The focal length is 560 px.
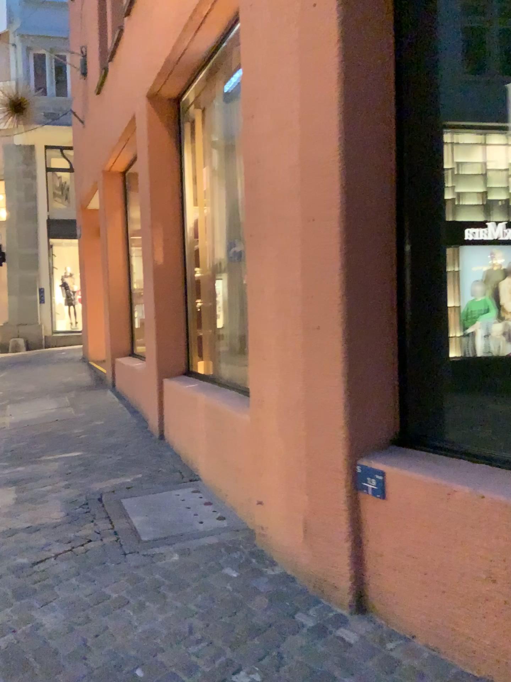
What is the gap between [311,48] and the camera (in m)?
2.35

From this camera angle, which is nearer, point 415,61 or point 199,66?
point 415,61

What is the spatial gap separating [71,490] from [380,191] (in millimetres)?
2959

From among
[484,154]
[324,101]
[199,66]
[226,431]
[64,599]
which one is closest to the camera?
[484,154]

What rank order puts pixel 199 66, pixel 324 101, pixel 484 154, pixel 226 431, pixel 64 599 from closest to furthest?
pixel 484 154 < pixel 324 101 < pixel 64 599 < pixel 226 431 < pixel 199 66

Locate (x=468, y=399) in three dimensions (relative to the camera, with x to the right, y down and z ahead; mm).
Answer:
(842, 260, 2219)

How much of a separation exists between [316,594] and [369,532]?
17.6 inches

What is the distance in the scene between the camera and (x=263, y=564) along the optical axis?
281 cm

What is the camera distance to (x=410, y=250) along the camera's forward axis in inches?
94.2

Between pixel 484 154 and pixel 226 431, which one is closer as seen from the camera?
pixel 484 154

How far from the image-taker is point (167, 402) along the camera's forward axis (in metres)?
4.99

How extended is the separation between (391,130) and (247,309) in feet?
3.70

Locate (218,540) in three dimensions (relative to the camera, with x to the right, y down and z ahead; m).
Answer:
(-0.20, 1.14, 3.10)

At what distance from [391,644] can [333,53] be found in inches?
90.4

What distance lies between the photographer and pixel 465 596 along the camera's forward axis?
6.34 feet

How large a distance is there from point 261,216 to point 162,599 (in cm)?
186

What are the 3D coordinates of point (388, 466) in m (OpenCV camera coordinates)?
(0.52, 0.52, 2.20)

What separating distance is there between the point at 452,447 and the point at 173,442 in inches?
121

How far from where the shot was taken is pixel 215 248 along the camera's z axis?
15.9ft

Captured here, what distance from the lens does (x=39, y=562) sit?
295cm

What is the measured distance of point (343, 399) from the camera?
231 cm

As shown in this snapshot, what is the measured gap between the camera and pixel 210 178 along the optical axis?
16.2 ft

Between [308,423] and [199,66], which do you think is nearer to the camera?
[308,423]
